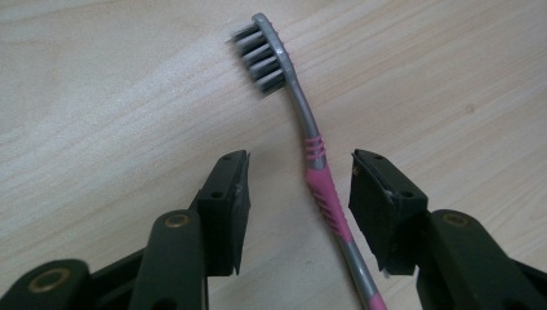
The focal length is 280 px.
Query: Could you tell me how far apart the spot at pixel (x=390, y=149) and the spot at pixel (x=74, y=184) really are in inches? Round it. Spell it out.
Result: Six inches.
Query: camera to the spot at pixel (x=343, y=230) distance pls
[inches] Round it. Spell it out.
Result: Five inches.
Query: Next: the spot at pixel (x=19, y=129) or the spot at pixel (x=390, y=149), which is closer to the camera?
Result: The spot at pixel (x=19, y=129).
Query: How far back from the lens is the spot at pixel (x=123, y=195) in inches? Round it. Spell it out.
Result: Five inches.
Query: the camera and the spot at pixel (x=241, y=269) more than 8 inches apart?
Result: No.
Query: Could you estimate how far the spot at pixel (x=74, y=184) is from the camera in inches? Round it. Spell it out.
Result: Four inches.
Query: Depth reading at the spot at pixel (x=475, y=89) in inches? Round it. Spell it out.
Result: Six inches.
